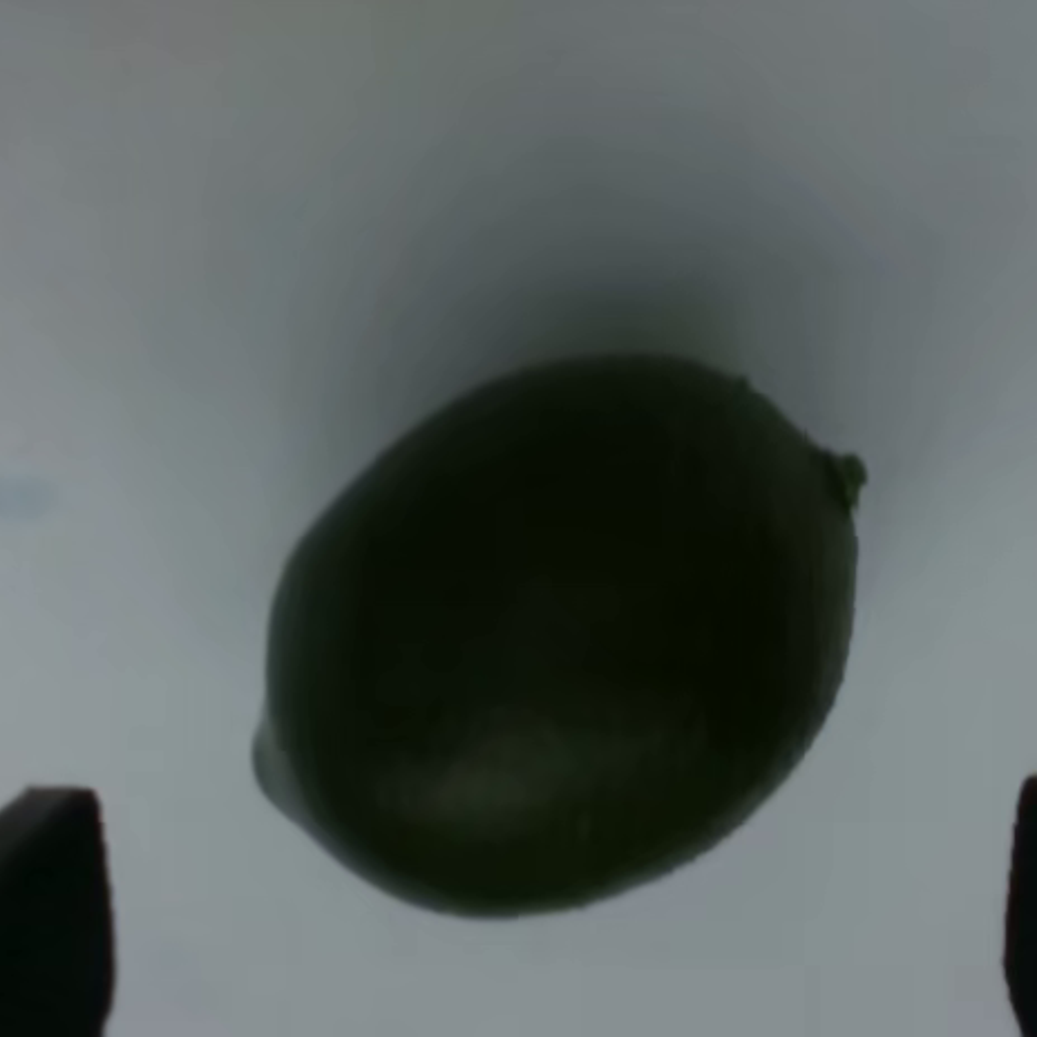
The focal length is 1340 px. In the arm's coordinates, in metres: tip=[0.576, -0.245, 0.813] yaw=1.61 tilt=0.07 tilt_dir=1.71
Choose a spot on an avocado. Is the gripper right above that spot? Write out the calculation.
Avocado: at (562, 629)
Where the gripper would land: (543, 726)
Gap right in the image ≈ 0.002 m
Gap up in the image ≈ 0.009 m
Image right, in the arm's axes = (cos(yaw), sin(yaw)) = (cos(1.61), sin(1.61)) = (-0.039, 0.999)
Image up, in the arm's axes = (-sin(yaw), cos(yaw)) = (-0.999, -0.039)
Move = gap right × image right + gap up × image up = 0.002 × (-0.039, 0.999) + 0.009 × (-0.999, -0.039) = (-0.009, 0.002) m
Target = tip + move = (0.576, -0.245) + (-0.009, 0.002) = (0.567, -0.243) m
Length of the move = √((-0.009)² + 0.002²) = 0.009 m
Lined up (within 0.02 m)? 0.009 < 0.02, so yes
